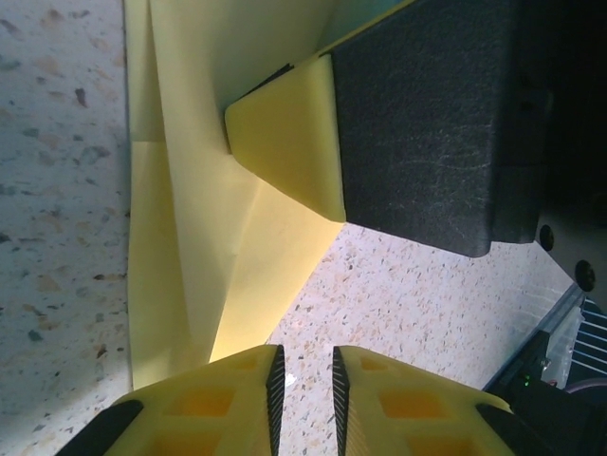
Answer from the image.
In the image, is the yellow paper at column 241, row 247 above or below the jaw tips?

Above

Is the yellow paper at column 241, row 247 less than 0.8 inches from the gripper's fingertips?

Nope

